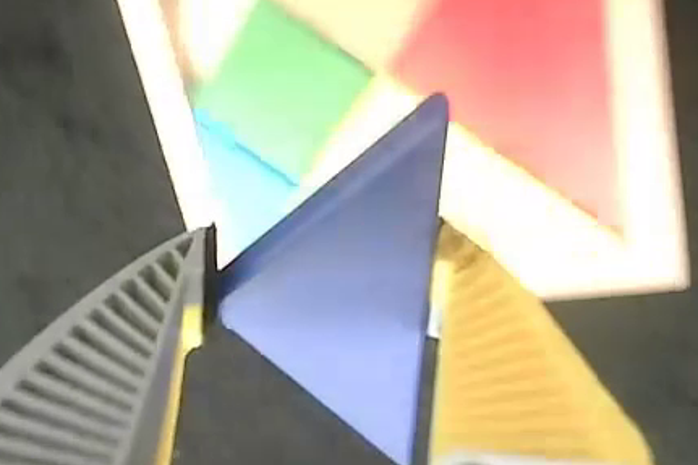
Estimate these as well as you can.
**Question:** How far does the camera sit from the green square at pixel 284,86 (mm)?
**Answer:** 182 millimeters.

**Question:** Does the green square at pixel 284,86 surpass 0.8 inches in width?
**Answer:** Yes.

